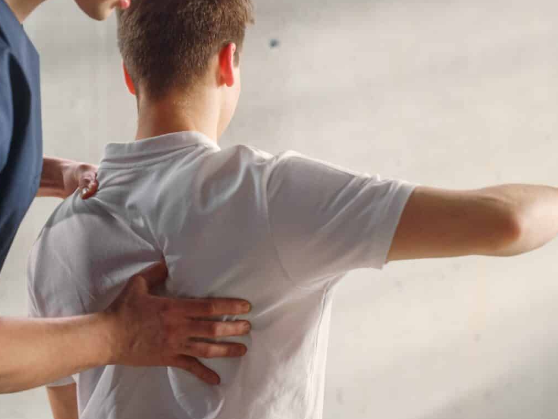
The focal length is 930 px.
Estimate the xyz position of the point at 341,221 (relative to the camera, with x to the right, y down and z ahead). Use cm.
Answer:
(8, 1, 113)

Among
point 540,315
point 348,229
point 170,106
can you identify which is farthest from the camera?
point 540,315

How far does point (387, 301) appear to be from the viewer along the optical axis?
9.87 feet

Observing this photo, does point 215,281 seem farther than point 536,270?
No

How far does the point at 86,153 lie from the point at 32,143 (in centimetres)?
213

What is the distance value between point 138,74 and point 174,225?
298mm

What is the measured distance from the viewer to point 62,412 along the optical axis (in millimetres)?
1696

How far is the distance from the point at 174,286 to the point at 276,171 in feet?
0.69

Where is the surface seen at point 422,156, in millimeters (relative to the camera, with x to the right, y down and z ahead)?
(468, -171, 3050)

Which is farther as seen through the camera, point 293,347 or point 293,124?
point 293,124

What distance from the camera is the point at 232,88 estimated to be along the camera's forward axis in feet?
4.74

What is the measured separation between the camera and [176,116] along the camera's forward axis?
1.36m

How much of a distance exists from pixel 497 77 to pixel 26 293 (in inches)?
67.8

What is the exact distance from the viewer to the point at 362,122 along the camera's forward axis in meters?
3.05

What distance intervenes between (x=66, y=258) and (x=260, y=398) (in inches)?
14.3

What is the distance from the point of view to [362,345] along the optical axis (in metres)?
3.00

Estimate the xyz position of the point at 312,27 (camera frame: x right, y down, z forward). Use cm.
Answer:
(11, -60, 307)

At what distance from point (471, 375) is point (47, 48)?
1764 millimetres

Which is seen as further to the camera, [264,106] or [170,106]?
[264,106]

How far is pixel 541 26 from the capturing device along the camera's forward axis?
10.1ft

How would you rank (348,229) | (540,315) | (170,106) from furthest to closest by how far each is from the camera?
(540,315)
(170,106)
(348,229)

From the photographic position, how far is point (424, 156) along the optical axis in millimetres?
3051

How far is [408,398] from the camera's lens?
2.99 m
